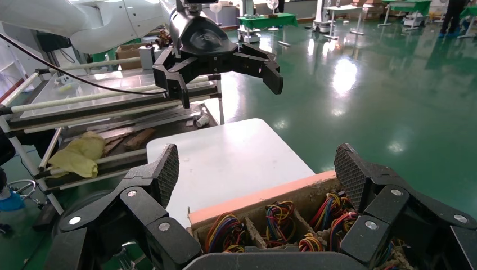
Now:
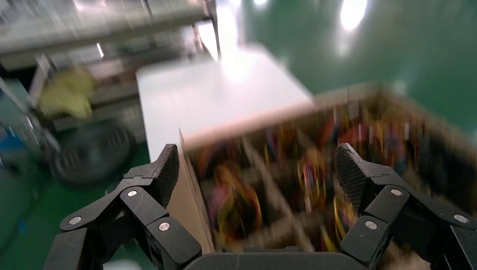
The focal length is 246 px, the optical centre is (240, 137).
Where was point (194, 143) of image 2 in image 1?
[205, 221]
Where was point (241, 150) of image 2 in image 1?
[246, 227]
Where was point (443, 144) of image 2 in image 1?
hidden
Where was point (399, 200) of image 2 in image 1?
on the gripper
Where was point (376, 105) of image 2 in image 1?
hidden
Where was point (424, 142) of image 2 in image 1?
hidden
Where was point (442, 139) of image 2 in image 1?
hidden
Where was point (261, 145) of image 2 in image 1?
[264, 223]
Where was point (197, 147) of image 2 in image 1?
[207, 225]
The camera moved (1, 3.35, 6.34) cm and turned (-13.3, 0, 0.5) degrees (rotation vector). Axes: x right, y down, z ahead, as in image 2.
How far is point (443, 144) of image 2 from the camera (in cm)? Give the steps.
Same point in image 1: hidden, so can't triangulate
Estimated depth ≈ 36.0 cm
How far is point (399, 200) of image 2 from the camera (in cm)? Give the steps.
Same point in image 1: it moves with the camera, so can't triangulate
Estimated depth ≈ 9.2 cm
